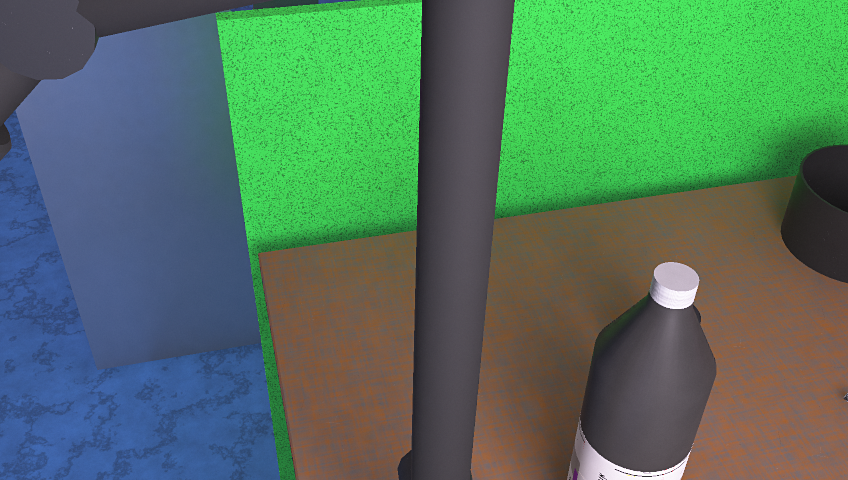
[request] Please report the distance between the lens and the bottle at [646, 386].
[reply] 60.4 cm.
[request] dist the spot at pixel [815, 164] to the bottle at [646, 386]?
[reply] 66.1 cm.
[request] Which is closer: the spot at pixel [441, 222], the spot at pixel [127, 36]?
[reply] The spot at pixel [441, 222].
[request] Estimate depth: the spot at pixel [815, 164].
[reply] 112.8 cm.
